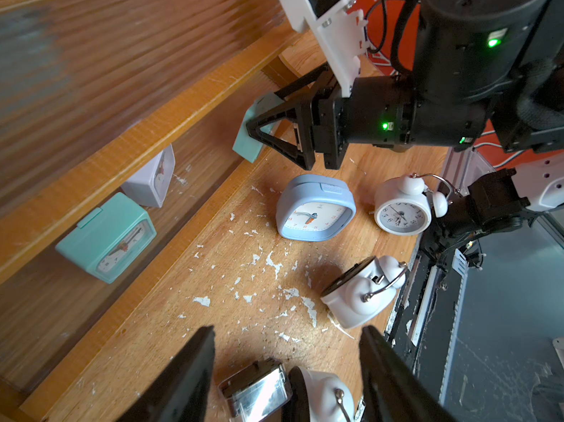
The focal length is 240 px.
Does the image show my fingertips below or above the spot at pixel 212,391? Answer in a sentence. In the image, the fingertips are above the spot at pixel 212,391.
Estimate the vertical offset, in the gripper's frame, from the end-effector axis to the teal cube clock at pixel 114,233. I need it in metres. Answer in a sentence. The TCP, moving up or down in the gripper's own frame to center on the teal cube clock at pixel 114,233, needs to go 0.022 m down.
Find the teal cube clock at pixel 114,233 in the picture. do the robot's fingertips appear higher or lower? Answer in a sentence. In the picture, the robot's fingertips appear lower than the teal cube clock at pixel 114,233.
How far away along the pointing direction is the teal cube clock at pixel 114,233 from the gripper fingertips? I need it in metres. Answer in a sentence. The approach depth from the fingertips to the teal cube clock at pixel 114,233 is about 0.101 m.
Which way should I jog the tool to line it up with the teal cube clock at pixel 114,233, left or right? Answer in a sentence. With the gripper as reference, the teal cube clock at pixel 114,233 sits to the left.
